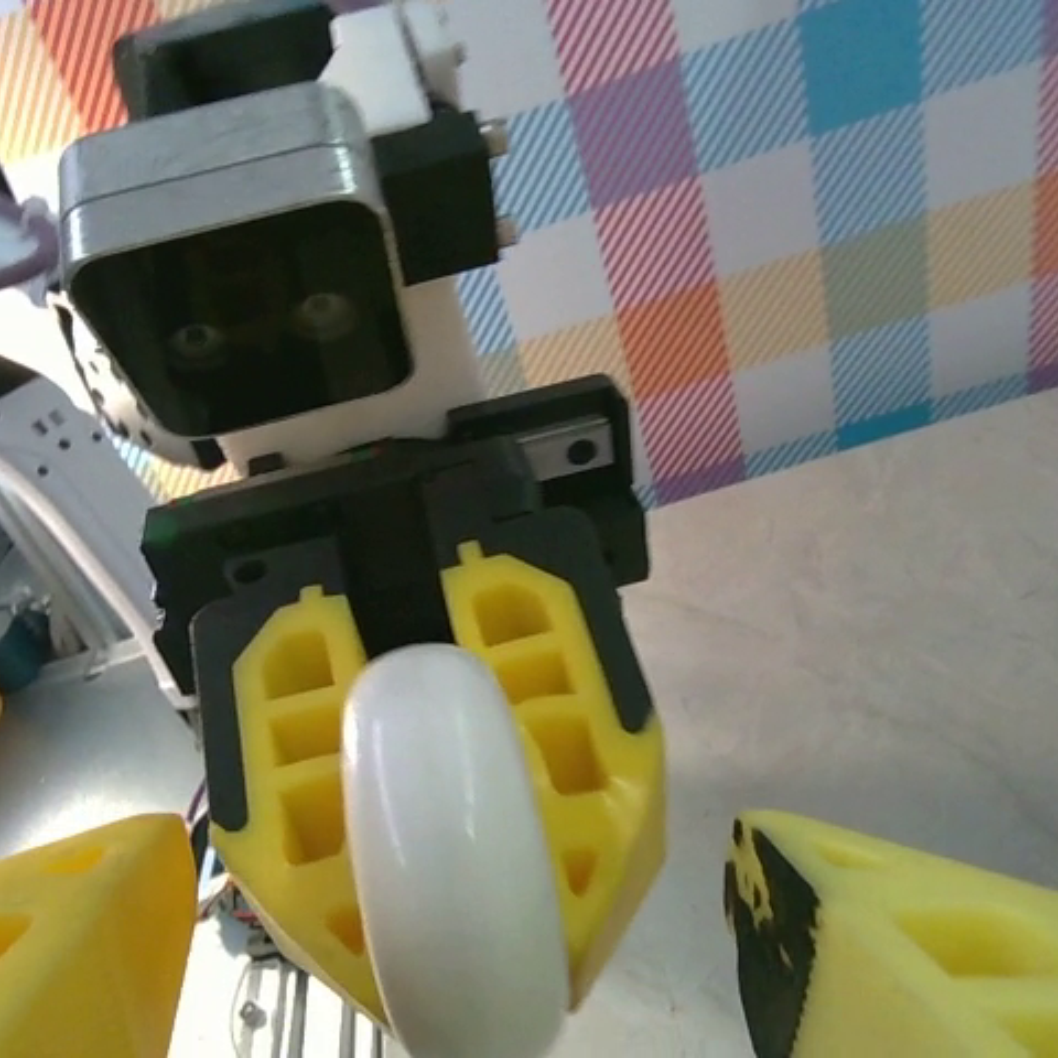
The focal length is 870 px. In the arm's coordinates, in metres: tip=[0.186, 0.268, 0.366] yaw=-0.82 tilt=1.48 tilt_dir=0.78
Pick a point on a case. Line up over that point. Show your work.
Case: pixel (455, 860)
Where the gripper would land: (457, 858)
Offset right in the image ≈ 0.002 m
Offset up in the image ≈ -0.006 m
Image right, in the arm's axes = (cos(yaw), sin(yaw)) = (cos(-0.82), sin(-0.82)) = (0.682, -0.731)
Image up, in the arm's axes = (-sin(yaw), cos(yaw)) = (0.731, 0.682)
Move = offset right * image right + offset up * image up = 0.002 * (0.682, -0.731) + (-0.006) * (0.731, 0.682) = (-0.003, -0.006) m
New position = tip + move = (0.186, 0.268) + (-0.003, -0.006) = (0.183, 0.262) m
Length of the move = sqrt((-0.003)^2 + (-0.006)^2) = 0.007 m
Lined up already (within 0.02 m)? 0.007 < 0.02, so yes
